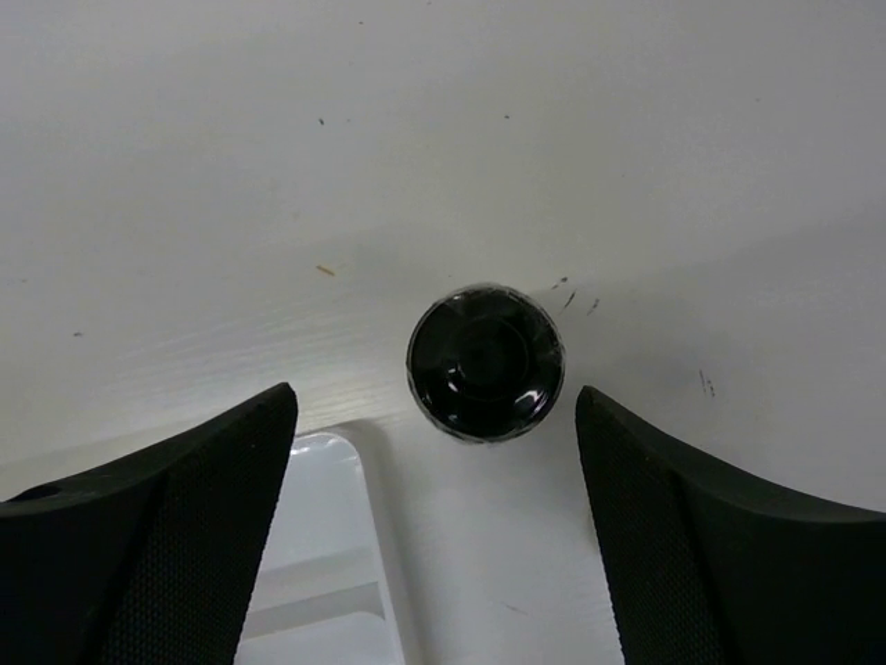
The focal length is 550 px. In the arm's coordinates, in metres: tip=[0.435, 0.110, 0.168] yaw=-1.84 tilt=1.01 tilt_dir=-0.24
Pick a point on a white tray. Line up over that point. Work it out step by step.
White tray: pixel (335, 478)
Where the gripper would land: (443, 399)
Gap right in the picture ≈ -0.066 m
Gap up in the picture ≈ -0.042 m
Picture right, in the arm's axes = (cos(yaw), sin(yaw)) = (cos(-1.84), sin(-1.84)) = (-0.266, -0.964)
Picture up, in the arm's axes = (-sin(yaw), cos(yaw)) = (0.964, -0.266)
Move = gap right * picture right + gap up * picture up = -0.066 * (-0.266, -0.964) + (-0.042) * (0.964, -0.266) = (-0.023, 0.075) m
Target = tip + move = (0.435, 0.110) + (-0.023, 0.075) = (0.412, 0.185) m
Distance to move = sqrt((-0.023)^2 + 0.075^2) = 0.078 m
Lined up already (within 0.02 m)? 0.078 >= 0.02, so no
